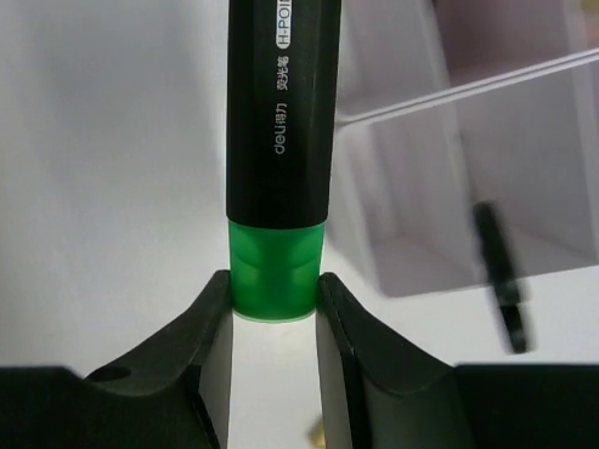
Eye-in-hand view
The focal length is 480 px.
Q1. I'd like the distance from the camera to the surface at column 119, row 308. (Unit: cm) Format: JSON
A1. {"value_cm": 28.9}

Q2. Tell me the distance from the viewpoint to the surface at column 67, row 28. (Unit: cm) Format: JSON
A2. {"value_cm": 24.9}

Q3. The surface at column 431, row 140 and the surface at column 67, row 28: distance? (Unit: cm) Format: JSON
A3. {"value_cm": 20.1}

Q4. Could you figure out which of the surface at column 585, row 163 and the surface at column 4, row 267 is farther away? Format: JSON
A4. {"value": "surface at column 4, row 267"}

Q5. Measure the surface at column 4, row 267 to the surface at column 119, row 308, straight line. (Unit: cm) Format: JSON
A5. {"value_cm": 6.9}

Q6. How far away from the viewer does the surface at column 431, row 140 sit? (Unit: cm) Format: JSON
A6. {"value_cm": 23.4}

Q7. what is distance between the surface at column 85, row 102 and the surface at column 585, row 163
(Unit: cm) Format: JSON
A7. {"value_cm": 25.3}

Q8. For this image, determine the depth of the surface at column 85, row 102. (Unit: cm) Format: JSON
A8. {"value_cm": 25.9}

